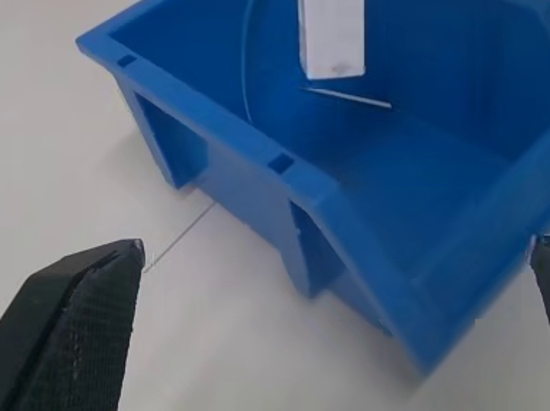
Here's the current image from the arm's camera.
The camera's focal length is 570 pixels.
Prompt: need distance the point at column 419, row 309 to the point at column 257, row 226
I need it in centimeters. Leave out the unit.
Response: 9.9

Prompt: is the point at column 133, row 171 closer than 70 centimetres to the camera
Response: Yes.

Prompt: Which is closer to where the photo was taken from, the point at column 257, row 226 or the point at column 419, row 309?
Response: point at column 419, row 309

